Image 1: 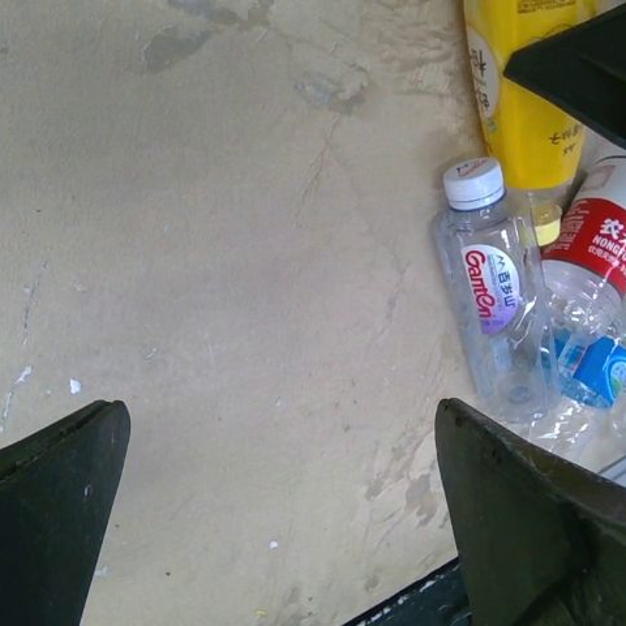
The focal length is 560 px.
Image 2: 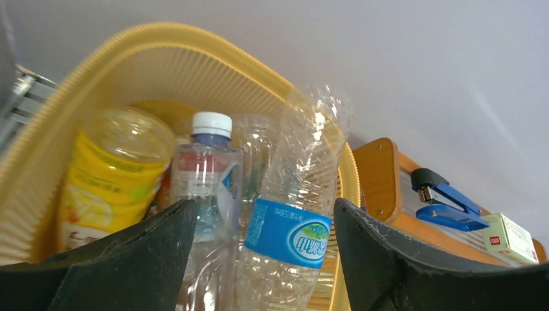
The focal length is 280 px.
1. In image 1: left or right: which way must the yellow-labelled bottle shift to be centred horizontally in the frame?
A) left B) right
A
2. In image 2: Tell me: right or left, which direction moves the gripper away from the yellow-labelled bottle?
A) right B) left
A
